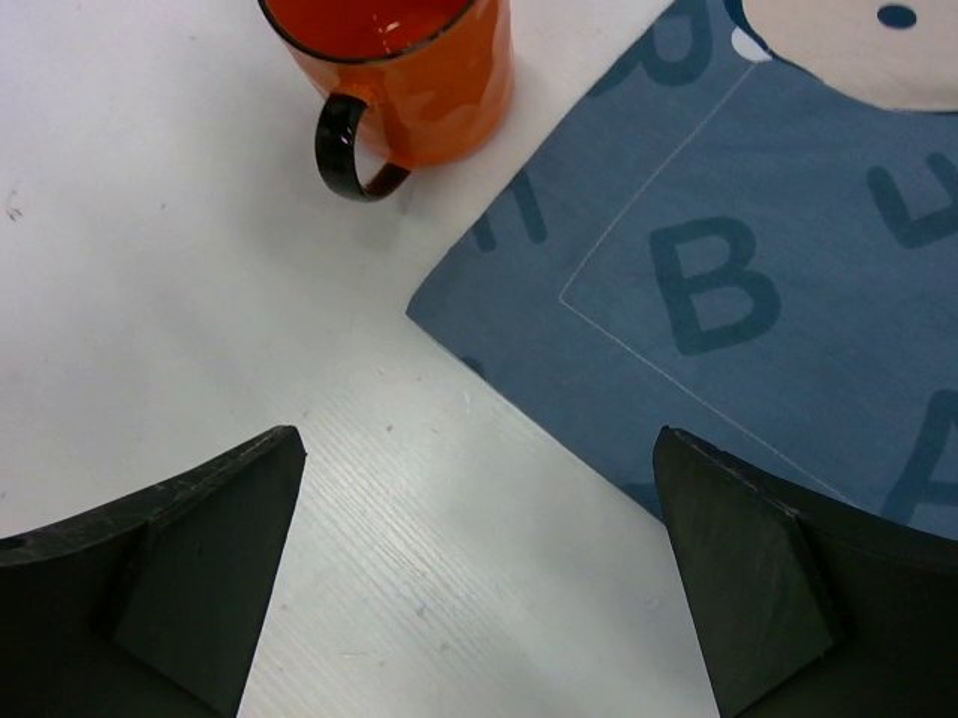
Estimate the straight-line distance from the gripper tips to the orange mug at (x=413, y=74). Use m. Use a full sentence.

The gap from the gripper tips to the orange mug at (x=413, y=74) is around 0.129 m.

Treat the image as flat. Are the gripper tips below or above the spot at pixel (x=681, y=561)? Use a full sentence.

In the image, the gripper tips are above the spot at pixel (x=681, y=561).

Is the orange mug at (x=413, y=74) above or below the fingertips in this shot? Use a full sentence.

The orange mug at (x=413, y=74) appears above the fingertips in the shot.

